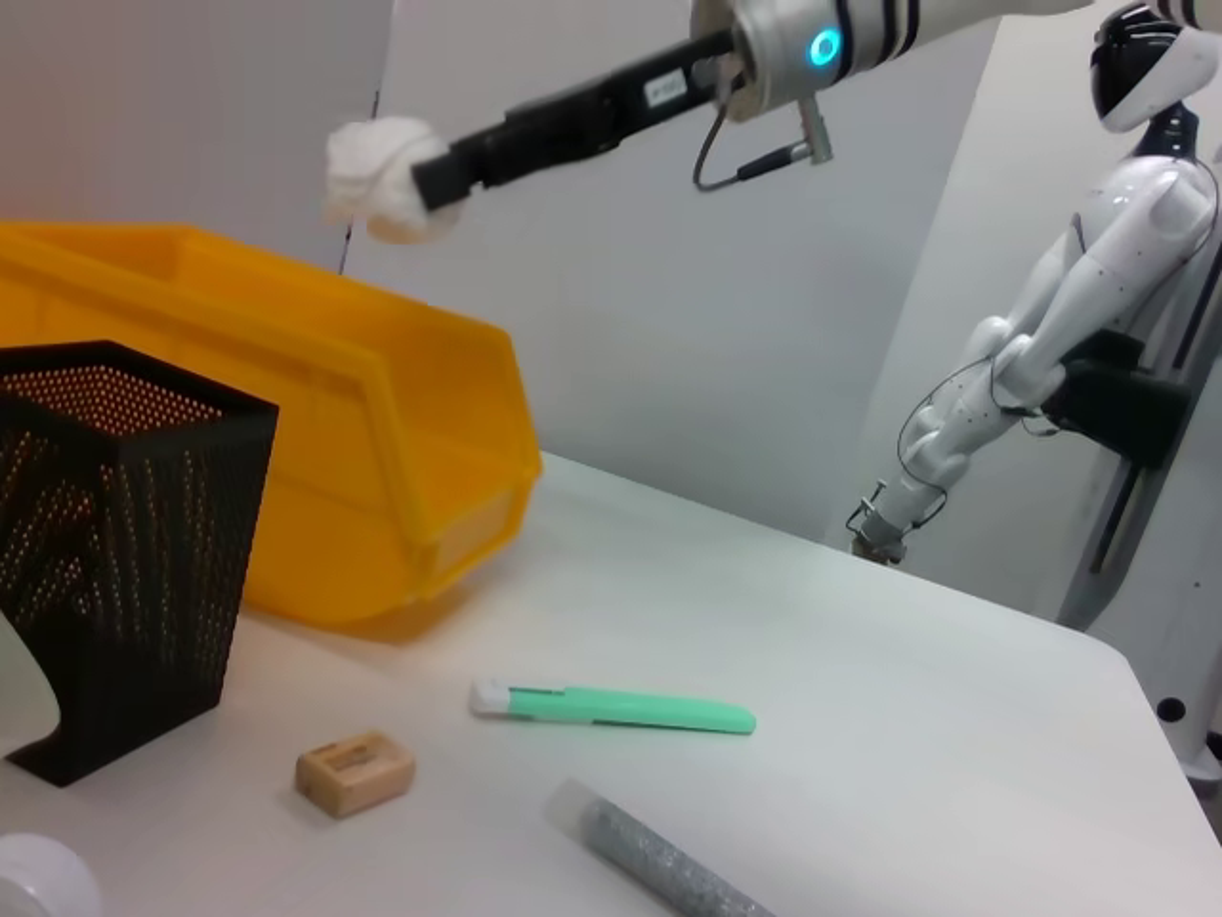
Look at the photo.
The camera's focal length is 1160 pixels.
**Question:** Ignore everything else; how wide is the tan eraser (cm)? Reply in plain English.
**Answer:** The width across the tan eraser works out to 2.3 cm.

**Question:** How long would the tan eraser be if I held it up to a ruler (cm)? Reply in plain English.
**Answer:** At full length, the tan eraser measures close to 3.6 cm.

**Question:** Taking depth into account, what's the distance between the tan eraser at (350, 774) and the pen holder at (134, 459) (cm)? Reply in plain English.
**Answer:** Measured in 3D, the distance from the tan eraser at (350, 774) to the pen holder at (134, 459) is 11.9 cm.

